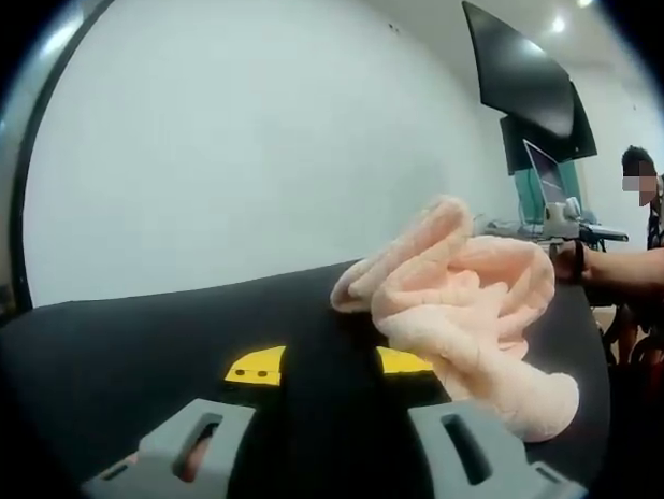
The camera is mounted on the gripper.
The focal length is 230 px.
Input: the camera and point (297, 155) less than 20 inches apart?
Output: No.
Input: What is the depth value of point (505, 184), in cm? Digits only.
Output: 141.9
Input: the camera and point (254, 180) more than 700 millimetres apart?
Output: No.
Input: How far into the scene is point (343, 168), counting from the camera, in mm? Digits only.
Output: 716
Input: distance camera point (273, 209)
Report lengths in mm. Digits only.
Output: 607
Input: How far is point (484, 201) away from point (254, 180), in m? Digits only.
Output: 1.515
